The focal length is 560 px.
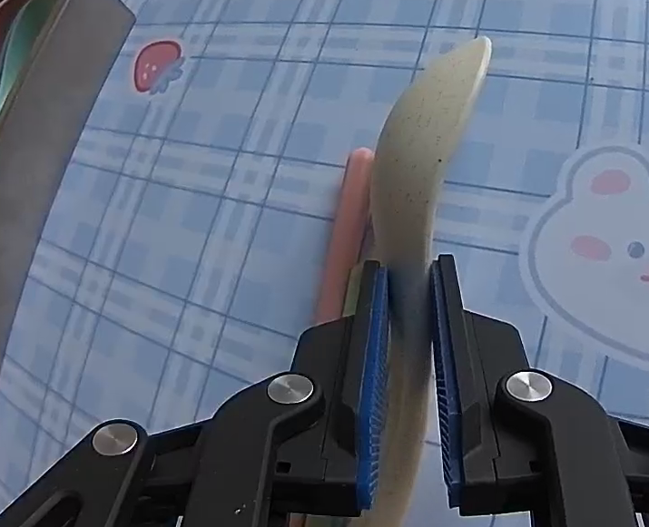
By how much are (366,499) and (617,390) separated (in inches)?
2.98

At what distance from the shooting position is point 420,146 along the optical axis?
112mm

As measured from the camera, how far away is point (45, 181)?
0.671ft

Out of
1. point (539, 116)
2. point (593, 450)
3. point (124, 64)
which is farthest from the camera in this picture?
point (124, 64)

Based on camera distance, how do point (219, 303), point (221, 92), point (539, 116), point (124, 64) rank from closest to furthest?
point (539, 116) → point (219, 303) → point (221, 92) → point (124, 64)

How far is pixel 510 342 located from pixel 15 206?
0.18 metres

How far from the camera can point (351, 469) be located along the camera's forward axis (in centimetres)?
7.0

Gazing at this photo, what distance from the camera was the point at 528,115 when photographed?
14.0 centimetres

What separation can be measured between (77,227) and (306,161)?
0.322ft

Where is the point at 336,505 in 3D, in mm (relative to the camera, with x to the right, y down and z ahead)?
(1, 33, 70)

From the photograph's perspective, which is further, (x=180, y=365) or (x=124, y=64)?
(x=124, y=64)

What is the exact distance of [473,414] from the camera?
7.7 centimetres

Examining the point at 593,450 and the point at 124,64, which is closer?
the point at 593,450

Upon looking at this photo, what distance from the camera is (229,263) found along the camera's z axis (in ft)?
0.55

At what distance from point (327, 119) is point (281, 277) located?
5.0 cm

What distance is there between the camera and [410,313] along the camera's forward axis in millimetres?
115

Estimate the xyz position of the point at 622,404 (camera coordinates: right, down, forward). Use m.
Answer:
(0.066, 0.035, 0.114)

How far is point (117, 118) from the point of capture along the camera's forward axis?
0.682 ft

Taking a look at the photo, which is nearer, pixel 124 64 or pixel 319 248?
pixel 319 248

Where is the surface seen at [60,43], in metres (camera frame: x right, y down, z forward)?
(-0.106, -0.079, 0.190)

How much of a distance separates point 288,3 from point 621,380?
0.537 ft

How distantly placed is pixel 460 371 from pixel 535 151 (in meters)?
0.08

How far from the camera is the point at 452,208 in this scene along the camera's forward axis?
5.62 inches
